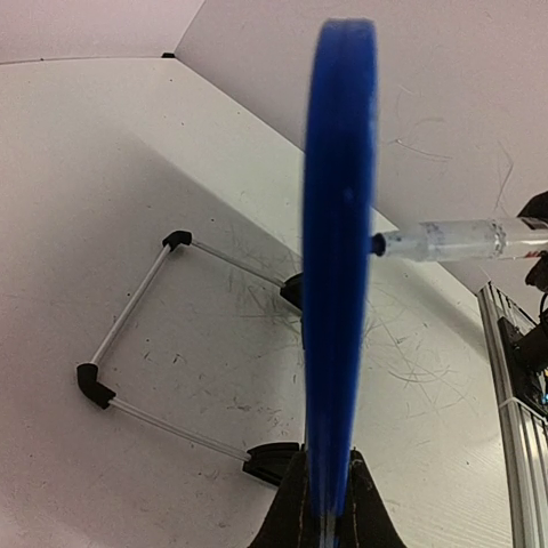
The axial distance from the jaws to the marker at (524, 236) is 9 millimeters.
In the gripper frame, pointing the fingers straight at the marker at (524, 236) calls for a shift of 41 millimeters right and 60 millimeters up.
